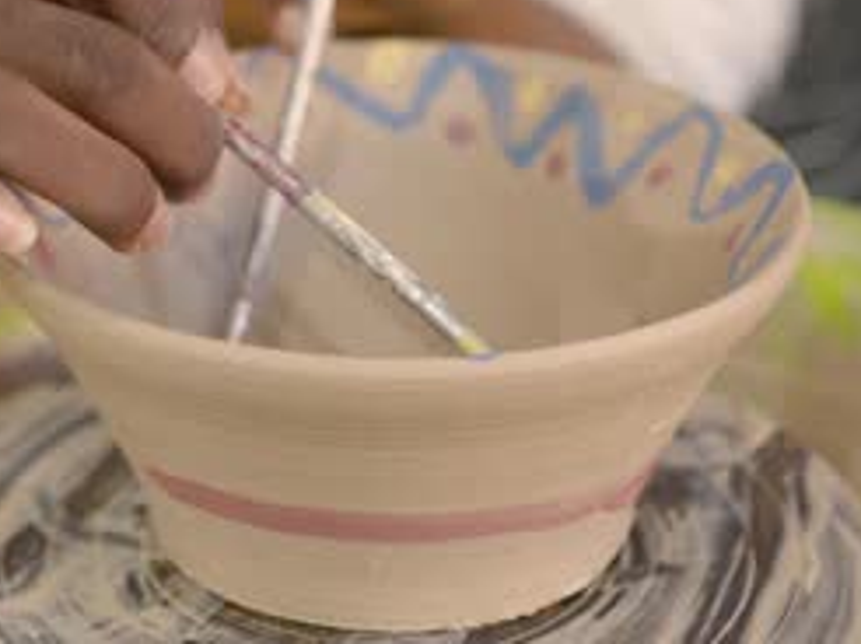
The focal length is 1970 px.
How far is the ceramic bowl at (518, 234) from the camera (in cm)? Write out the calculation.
Endpoints: (2, 269), (797, 269)
Real size ≈ 24.4 cm
Size in pixels = 797 − 2 = 795 px
Depth = focal length × real size ÷ size in pixels = 1970 × 24.4 ÷ 795 = 60.5 cm
